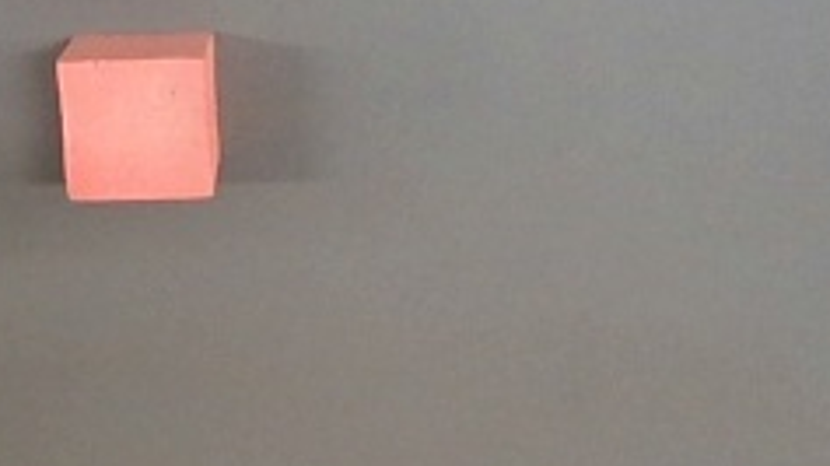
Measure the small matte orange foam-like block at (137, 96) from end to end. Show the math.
True span ≈ 6.7 cm
Opposite edges: (136, 38), (141, 199)
Span in pixels = √((141 − 136)² + (199 − 38)²) = 161 px
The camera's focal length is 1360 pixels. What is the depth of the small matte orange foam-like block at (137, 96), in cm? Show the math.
Depth = focal length × true span ÷ span in pixels = 1360 × 6.7 ÷ 161 = 56.6 cm
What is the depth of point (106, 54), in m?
0.57
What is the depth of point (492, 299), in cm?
63.5
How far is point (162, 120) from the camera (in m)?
0.56
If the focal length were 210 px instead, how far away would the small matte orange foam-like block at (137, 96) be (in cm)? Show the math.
Depth = focal length × true span ÷ span in pixels = 210 × 6.7 ÷ 161 = 8.7 cm
